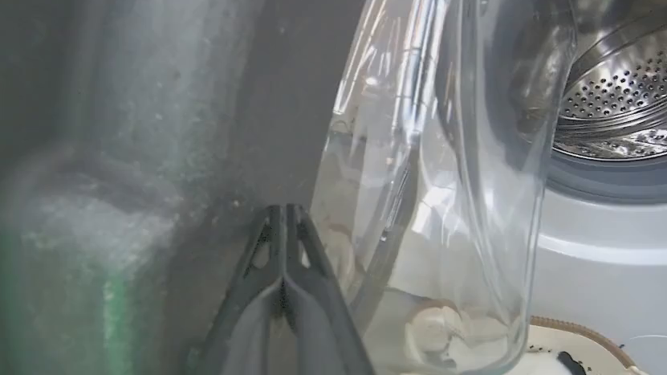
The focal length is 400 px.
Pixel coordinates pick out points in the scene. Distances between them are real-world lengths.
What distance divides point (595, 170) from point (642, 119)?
1.129 feet

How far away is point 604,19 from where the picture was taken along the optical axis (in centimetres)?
70.9

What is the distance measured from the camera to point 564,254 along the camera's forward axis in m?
0.546

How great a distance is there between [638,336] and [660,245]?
156 mm

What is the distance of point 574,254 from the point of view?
0.545 m

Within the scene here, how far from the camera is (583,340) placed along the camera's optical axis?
548 millimetres

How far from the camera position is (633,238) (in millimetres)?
521

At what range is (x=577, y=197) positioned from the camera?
1.705ft

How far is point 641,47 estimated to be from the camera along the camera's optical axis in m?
0.705

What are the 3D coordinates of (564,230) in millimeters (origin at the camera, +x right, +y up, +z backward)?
(306, -57, -547)

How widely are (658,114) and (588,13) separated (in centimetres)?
21.6

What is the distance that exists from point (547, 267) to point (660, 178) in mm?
172

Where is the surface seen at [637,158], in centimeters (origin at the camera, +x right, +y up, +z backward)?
(36.2, 3.4, -49.2)

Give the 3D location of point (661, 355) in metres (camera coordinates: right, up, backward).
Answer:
(0.472, -0.242, -0.584)

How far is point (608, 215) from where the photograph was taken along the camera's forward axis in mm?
518

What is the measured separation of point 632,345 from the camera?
23.25 inches

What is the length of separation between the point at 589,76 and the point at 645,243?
1.227 feet
